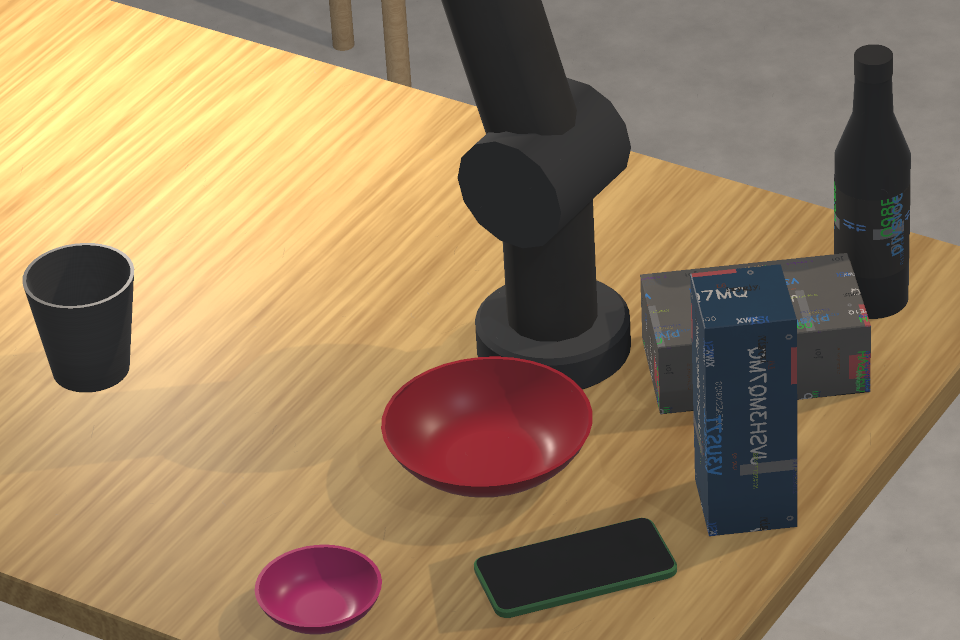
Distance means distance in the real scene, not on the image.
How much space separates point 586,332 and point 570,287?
0.166ft

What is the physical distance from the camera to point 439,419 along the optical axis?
118.88 inches

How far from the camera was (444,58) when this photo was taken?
4964mm

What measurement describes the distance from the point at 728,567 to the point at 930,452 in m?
1.422

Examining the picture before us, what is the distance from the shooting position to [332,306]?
316.8cm

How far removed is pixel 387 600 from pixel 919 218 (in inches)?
74.12

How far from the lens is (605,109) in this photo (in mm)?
2990

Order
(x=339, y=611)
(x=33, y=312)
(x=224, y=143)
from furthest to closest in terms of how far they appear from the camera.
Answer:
(x=224, y=143) > (x=33, y=312) > (x=339, y=611)

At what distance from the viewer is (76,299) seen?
311.5 cm

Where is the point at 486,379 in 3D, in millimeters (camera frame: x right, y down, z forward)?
(5, 46, 3034)

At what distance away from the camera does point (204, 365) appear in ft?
10.209

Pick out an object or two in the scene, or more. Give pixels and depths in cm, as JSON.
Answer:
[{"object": "cup", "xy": [83, 313], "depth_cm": 303.0}]

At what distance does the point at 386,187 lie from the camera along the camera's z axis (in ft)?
10.835

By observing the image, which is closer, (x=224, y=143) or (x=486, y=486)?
(x=486, y=486)

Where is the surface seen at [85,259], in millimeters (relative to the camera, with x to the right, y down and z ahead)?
(-314, -48, 3100)

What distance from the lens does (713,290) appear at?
2.829 metres

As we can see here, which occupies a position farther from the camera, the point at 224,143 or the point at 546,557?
the point at 224,143

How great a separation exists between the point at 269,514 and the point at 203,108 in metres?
0.575
